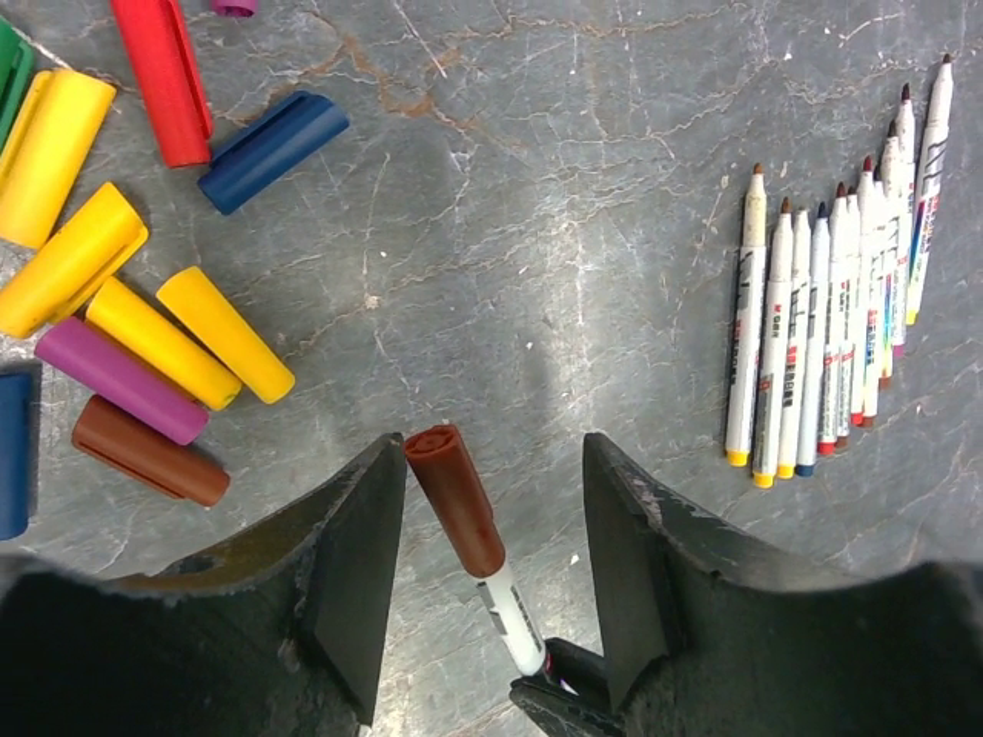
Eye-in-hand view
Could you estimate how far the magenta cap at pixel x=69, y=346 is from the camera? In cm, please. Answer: 14.1 cm
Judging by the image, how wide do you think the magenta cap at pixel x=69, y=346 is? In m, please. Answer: 0.011 m
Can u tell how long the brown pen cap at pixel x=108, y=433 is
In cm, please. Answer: 4.0 cm
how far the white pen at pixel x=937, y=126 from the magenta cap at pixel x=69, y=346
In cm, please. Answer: 37.3 cm
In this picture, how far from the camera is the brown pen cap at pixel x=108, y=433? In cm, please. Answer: 15.0 cm
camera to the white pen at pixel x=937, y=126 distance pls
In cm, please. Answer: 29.5 cm
